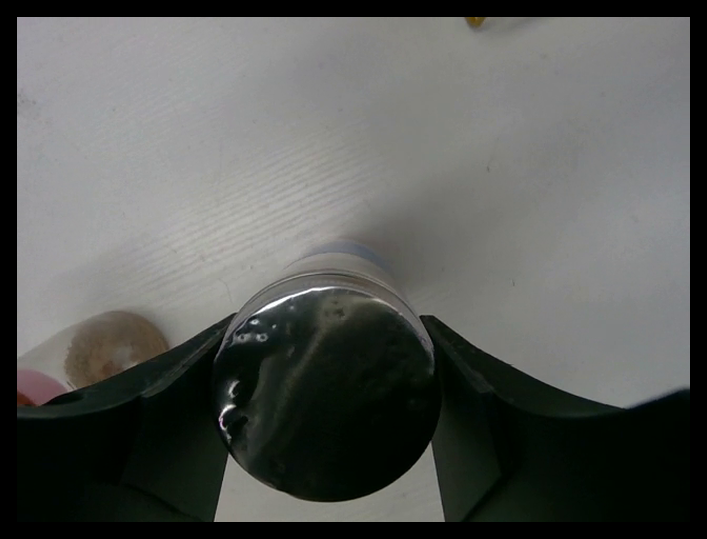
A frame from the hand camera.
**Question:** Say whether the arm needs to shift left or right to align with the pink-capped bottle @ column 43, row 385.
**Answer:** left

